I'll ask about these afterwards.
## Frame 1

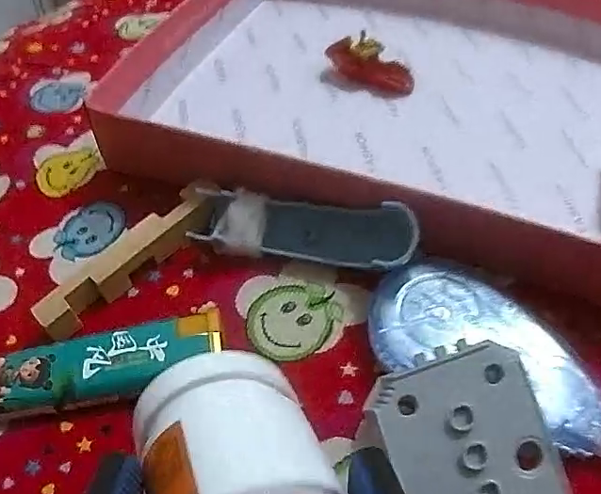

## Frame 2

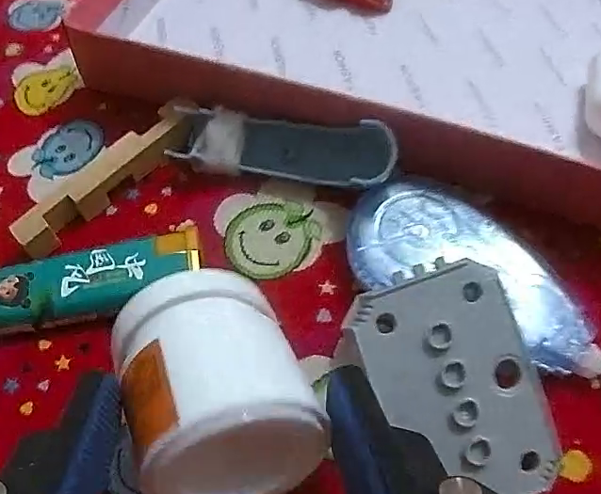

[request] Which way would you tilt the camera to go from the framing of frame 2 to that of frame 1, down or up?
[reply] up
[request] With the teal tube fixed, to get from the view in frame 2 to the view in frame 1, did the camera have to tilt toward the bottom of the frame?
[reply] no
